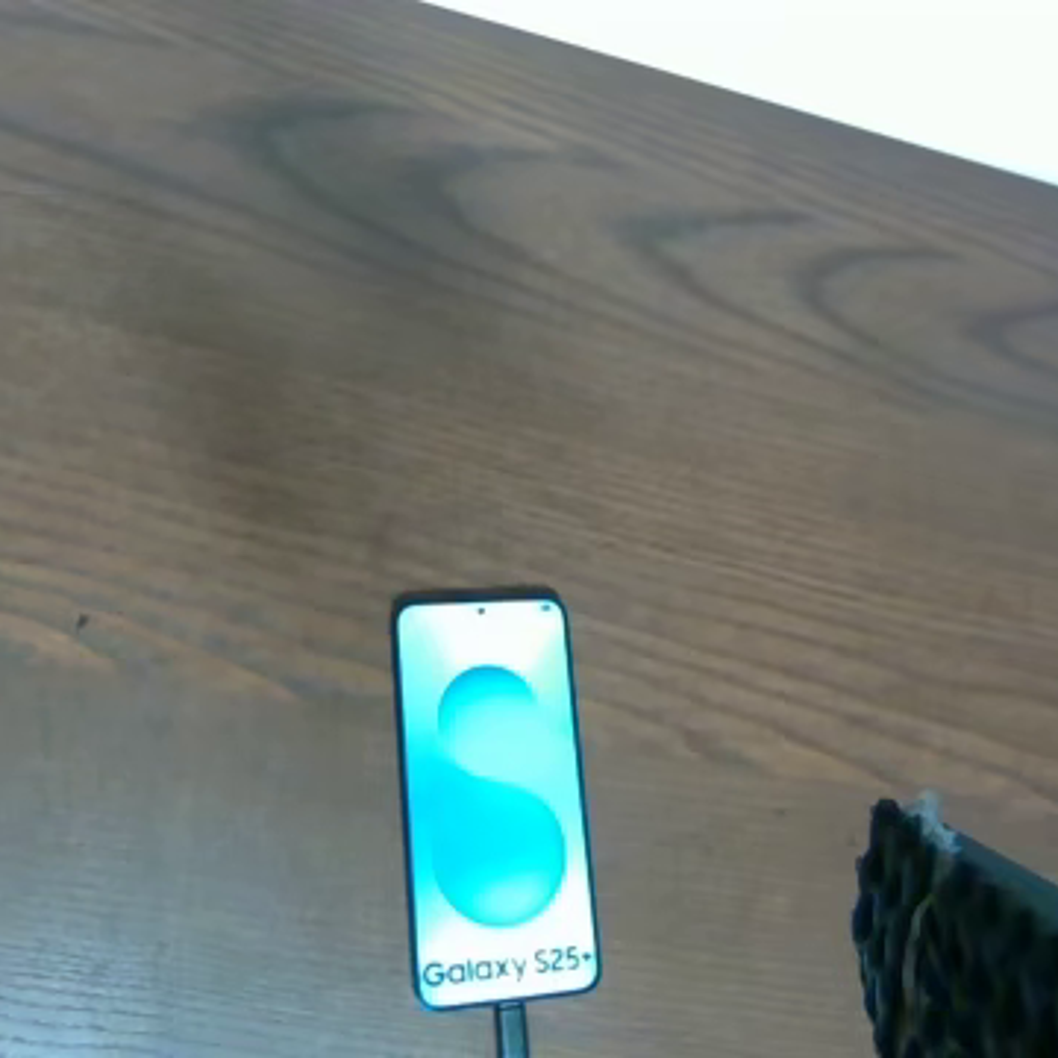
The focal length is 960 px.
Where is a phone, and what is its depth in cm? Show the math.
Position in the image: (498, 836)
Edges: (471, 592), (510, 999)
Size in the image = √((510 - 471)² + (999 - 592)²) = 409 px
Actual size ≈ 16.0 cm
Depth = focal length × actual size / size in the image = 960 × 16.0 / 409 = 37.6 cm
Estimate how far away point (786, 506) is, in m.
0.454
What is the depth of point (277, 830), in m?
0.371
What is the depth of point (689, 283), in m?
0.473
